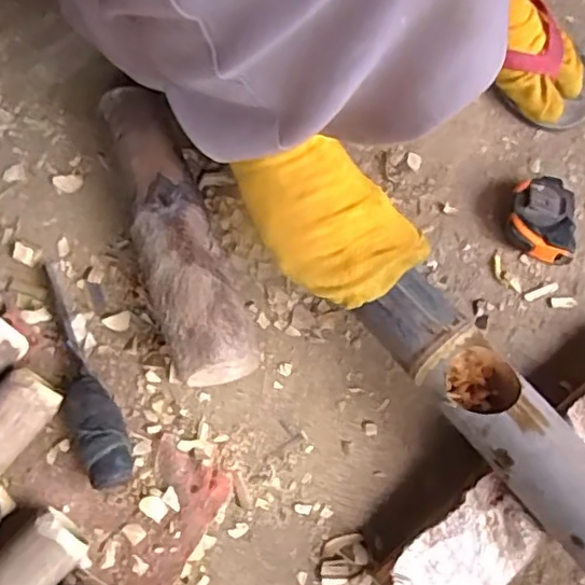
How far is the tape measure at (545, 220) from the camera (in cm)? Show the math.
Endpoints: (543, 176), (543, 263)
True size ≈ 7.8 cm
Size in pixels = 263 - 176 = 87 px
Focal length ≈ 670 px
Depth = focal length * true size / size in pixels = 670 * 7.8 / 87 = 60.1 cm
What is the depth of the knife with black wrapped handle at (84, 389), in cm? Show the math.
Endpoints: (44, 264), (126, 484)
True size ≈ 19.0 cm
Size in pixels = sqrt((126 - 44)^2 + (484 - 264)^2) = 235 px
Depth = focal length * true size / size in pixels = 670 * 19.0 / 235 = 54.2 cm
